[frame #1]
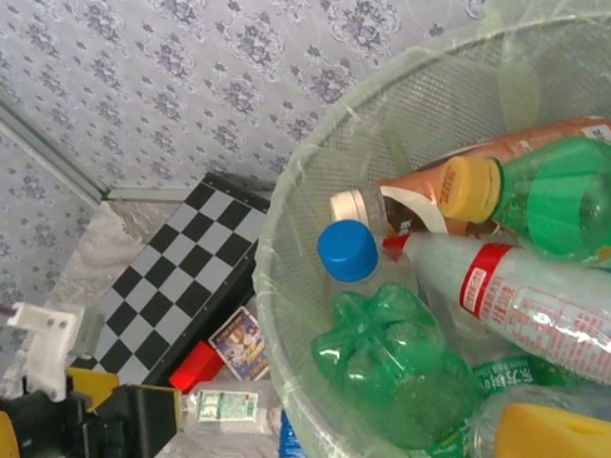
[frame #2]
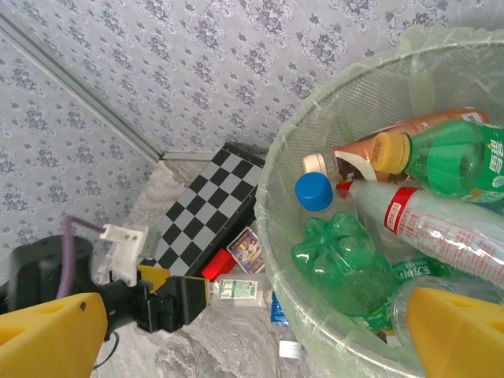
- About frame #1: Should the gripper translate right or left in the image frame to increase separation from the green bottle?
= left
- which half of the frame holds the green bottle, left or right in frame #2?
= right
